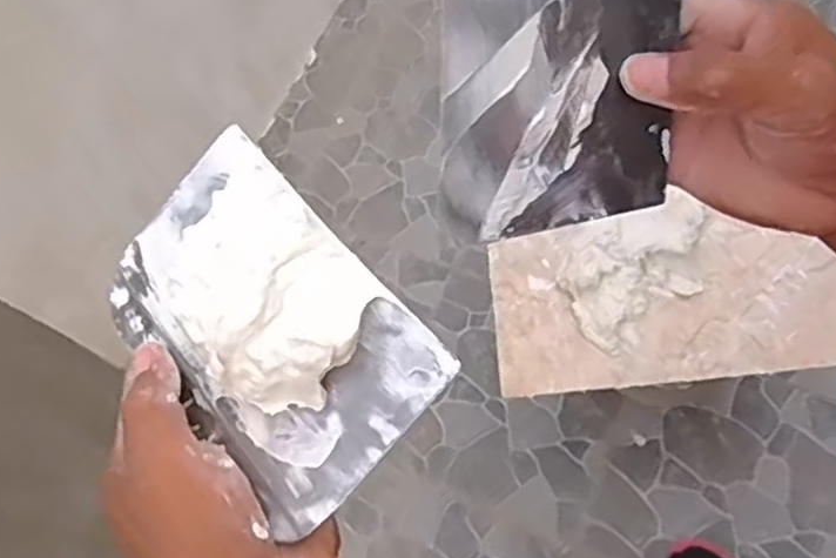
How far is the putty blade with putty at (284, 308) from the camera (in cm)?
29.3
